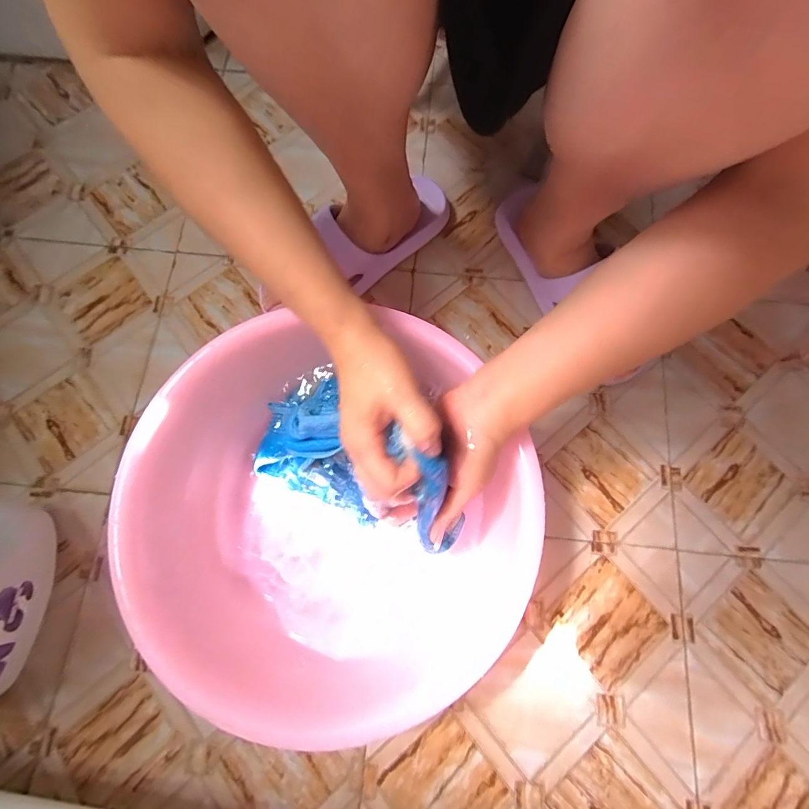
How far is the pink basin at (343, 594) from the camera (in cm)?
37.7
